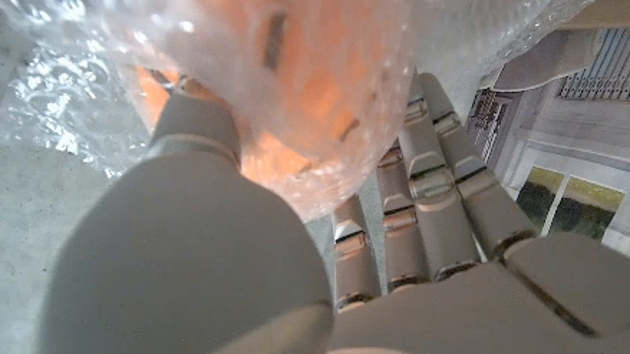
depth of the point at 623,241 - 0.385 metres
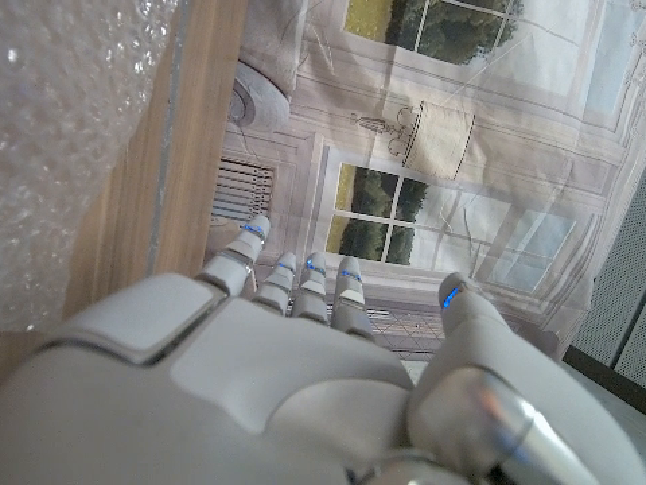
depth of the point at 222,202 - 0.546 metres
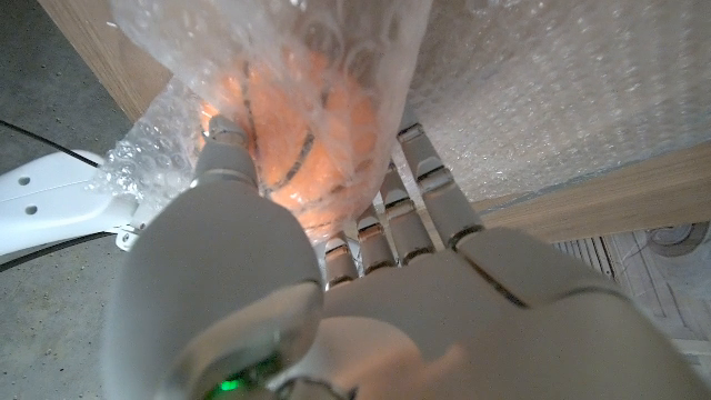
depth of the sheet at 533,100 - 0.159 metres
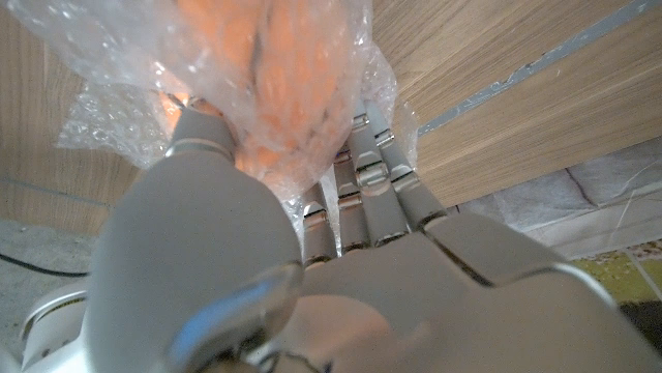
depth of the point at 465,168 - 0.398 metres
